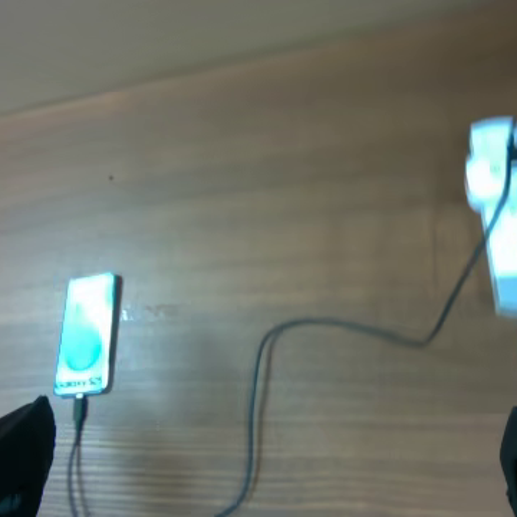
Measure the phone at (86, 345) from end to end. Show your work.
Real size ≈ 14.5 cm
Endpoints: (81, 394), (94, 275)
Size in the image = √((94 - 81)² + (394 - 275)²) = 120 px
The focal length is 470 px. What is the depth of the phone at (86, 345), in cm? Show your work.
Distance from the camera = focal length × real size / size in the image = 470 × 14.5 / 120 = 56.8 cm
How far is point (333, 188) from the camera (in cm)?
54.9
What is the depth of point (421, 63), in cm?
59.1
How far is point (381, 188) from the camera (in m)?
0.532
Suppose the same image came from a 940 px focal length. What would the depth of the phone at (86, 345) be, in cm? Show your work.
Distance from the camera = focal length × real size / size in the image = 940 × 14.5 / 120 = 113.6 cm
